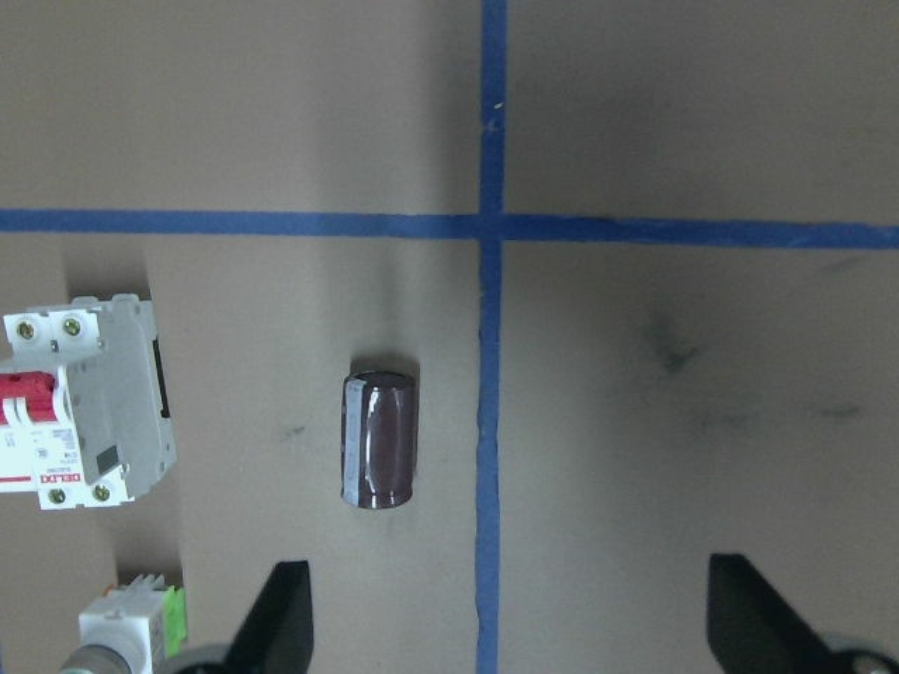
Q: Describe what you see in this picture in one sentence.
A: A beige surface divided by crossing strips of blue tape holds a dark cylindrical component with a pale stripe, a grey and white circuit breaker with a red switch, and a partly visible white and green device, with two black gripper fingers at the bottom edge.
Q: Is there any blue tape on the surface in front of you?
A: Yes, there is.
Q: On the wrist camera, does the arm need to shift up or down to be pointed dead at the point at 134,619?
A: down
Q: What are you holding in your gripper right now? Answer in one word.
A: Nothing
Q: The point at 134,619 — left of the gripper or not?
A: Yep
